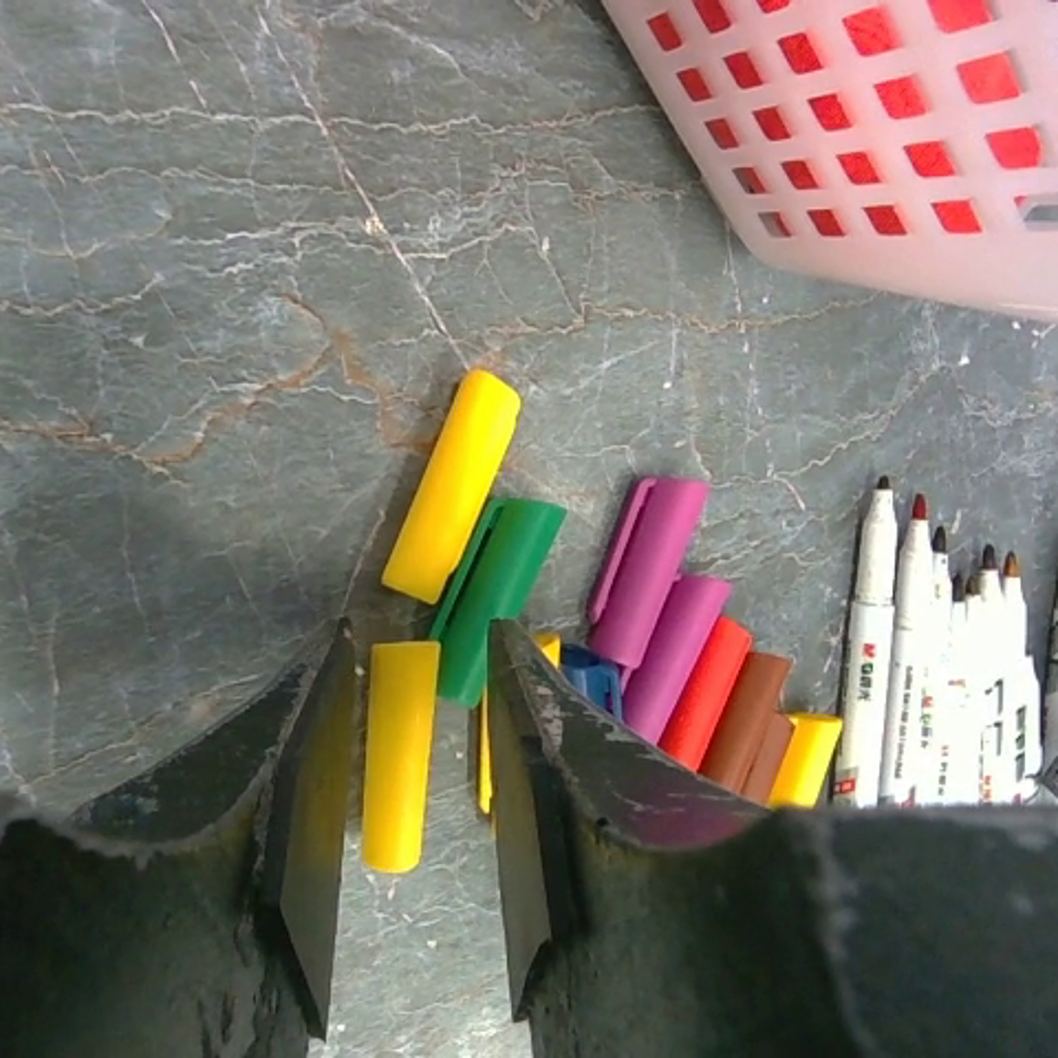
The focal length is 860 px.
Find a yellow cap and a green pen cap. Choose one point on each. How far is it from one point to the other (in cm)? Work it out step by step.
Yellow cap: at (402, 666), depth ≈ 15.0 cm
Green pen cap: at (494, 578), depth ≈ 15.9 cm
Gap in the image plane ≈ 2.2 cm
Depth gap = 15.9 − 15.0 = 0.9 cm
Total distance = √(gap in the image plane² + depth gap²) = √(2.2² + 0.9²) = 2.4 cm
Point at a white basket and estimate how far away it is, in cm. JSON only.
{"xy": [920, 148], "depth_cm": 12.3}
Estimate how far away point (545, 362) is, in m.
0.17
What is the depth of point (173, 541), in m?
0.14
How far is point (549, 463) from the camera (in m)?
0.17
